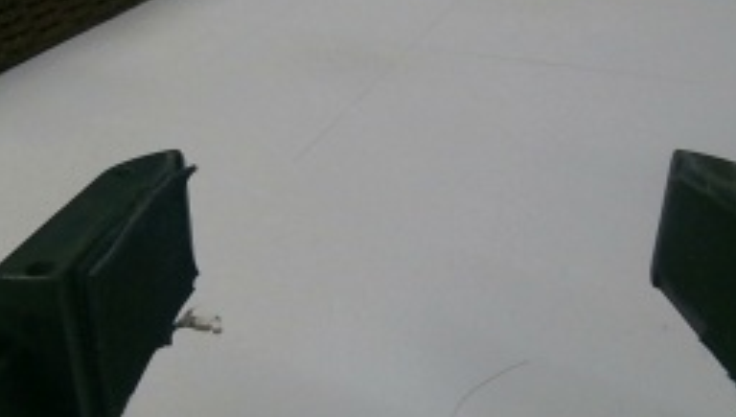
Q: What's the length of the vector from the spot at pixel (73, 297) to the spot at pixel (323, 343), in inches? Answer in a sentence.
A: The distance from the spot at pixel (73, 297) to the spot at pixel (323, 343) is 6.0 inches.
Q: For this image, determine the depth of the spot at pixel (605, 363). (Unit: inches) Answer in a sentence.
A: In camera coordinates, the spot at pixel (605, 363) has a depth of 7.8 inches.
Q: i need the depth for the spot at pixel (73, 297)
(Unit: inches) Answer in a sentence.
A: From the lens, the spot at pixel (73, 297) is about 2.7 inches away.
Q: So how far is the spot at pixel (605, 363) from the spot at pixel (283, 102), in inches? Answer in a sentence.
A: The actual distance between the spot at pixel (605, 363) and the spot at pixel (283, 102) is close to 8.7 inches.
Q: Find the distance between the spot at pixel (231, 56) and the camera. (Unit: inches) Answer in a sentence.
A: The estimated depth of the spot at pixel (231, 56) from the camera is 15.8 inches.
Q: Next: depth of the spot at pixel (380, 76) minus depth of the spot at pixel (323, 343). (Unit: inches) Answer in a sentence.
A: From the viewpoint, the spot at pixel (380, 76) is farther than the spot at pixel (323, 343) by approximately 5.7 inches.
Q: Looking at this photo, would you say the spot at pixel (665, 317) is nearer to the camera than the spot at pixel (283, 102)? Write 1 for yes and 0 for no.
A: 1
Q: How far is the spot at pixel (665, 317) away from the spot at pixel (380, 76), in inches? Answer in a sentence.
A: The vector from the spot at pixel (665, 317) to the spot at pixel (380, 76) has a length of 8.3 inches.
